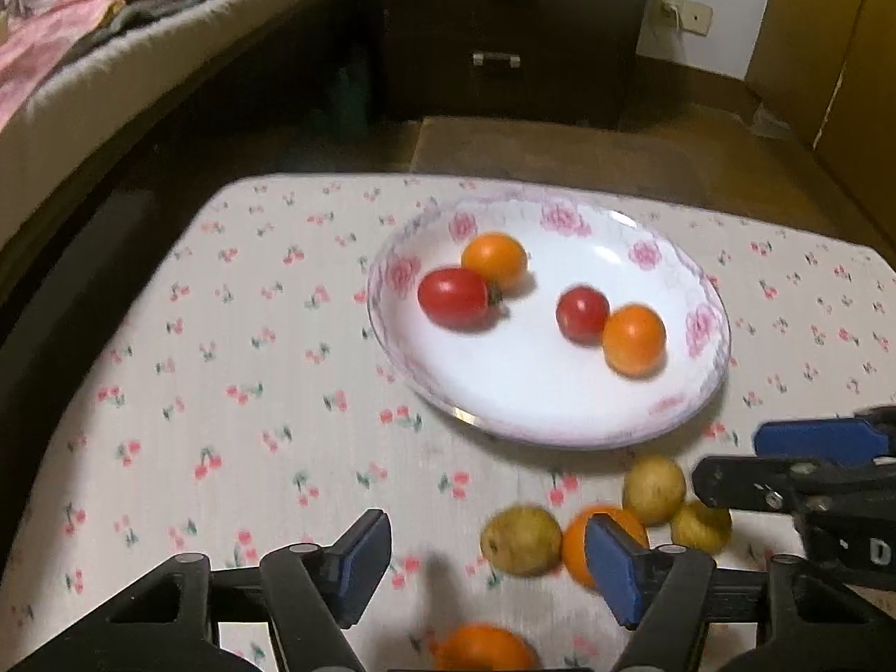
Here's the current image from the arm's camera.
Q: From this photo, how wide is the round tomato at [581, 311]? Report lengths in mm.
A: 26
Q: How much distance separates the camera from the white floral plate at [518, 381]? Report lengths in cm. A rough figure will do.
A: 26
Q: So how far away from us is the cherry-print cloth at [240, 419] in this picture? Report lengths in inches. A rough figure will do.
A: 9
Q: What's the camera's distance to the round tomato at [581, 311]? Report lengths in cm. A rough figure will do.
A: 26
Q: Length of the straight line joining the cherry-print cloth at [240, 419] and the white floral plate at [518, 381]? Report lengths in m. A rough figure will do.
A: 0.14
